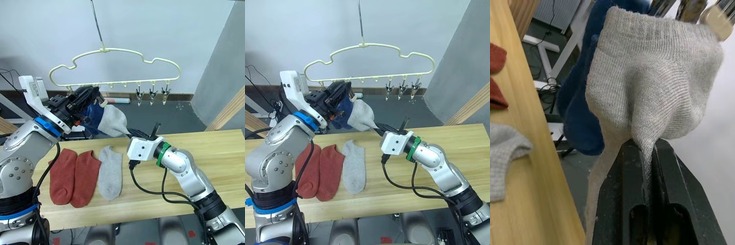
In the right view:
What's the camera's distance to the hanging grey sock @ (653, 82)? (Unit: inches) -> 3 inches
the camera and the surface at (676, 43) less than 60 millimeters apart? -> nope
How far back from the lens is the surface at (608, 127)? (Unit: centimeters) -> 10 centimeters
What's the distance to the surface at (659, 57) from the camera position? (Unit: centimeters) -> 9 centimeters
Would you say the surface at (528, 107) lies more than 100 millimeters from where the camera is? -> yep
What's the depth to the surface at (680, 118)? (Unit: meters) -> 0.10 meters
